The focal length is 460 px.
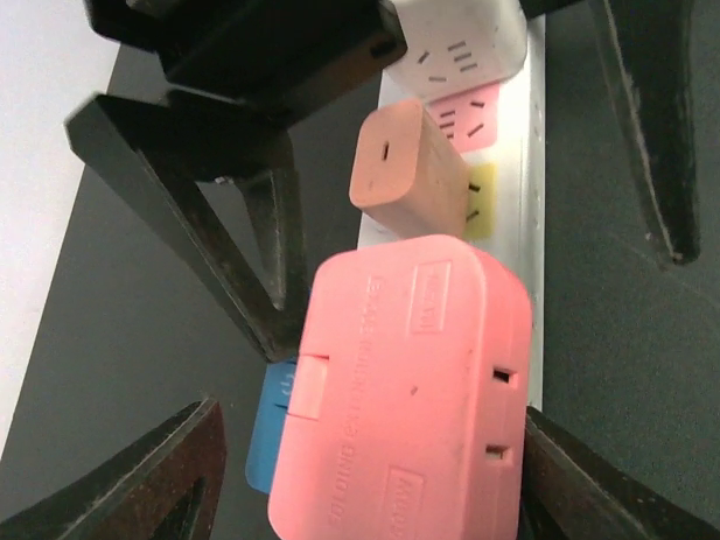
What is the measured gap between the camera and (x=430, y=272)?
0.295 feet

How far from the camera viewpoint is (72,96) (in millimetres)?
585

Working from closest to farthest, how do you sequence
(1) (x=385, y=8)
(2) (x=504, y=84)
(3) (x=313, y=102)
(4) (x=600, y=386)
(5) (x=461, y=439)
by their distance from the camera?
(5) (x=461, y=439)
(1) (x=385, y=8)
(3) (x=313, y=102)
(4) (x=600, y=386)
(2) (x=504, y=84)

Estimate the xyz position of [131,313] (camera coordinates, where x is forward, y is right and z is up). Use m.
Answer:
(0.374, -0.187, -0.035)

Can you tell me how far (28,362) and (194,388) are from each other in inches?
11.28

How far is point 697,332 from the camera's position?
0.153 m

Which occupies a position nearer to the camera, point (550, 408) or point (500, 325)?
point (500, 325)

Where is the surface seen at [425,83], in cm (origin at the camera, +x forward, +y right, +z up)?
(20.3, 2.9, 8.3)

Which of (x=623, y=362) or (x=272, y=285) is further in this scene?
(x=623, y=362)

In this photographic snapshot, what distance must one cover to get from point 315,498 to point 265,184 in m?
0.093

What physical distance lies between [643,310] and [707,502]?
0.062 metres

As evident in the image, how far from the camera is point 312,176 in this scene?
0.298 meters

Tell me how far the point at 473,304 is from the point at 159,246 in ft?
1.172

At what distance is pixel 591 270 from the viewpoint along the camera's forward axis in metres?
0.180

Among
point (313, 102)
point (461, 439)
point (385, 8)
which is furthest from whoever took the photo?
point (313, 102)

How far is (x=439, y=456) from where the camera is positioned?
0.078 m

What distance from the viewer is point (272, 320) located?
0.397 feet

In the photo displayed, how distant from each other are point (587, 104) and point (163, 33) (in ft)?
0.581

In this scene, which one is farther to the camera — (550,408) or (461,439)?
(550,408)

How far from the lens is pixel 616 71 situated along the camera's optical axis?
0.211 feet

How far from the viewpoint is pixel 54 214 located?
53.1cm

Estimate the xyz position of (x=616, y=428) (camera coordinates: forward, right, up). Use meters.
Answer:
(0.157, 0.089, -0.055)
